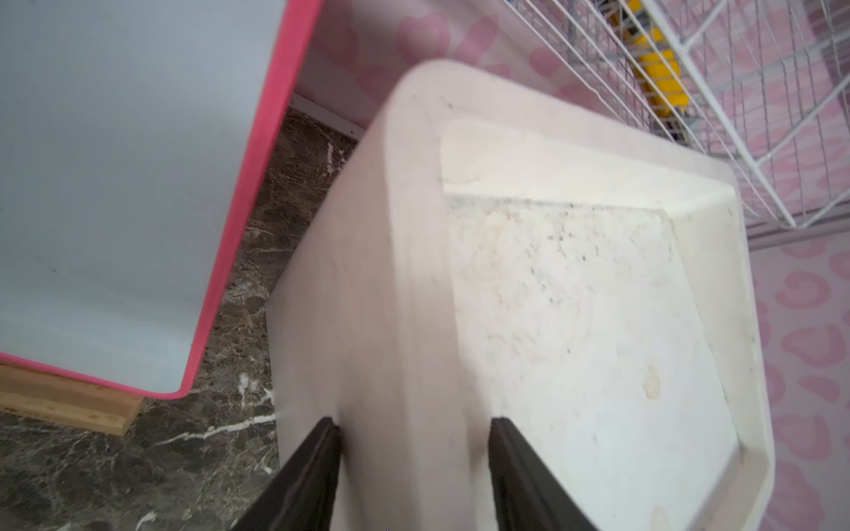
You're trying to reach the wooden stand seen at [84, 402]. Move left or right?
left
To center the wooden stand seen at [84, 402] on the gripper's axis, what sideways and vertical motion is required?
left by 7.9 inches and down by 2.5 inches
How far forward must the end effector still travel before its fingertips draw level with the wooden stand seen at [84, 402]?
2.5 inches
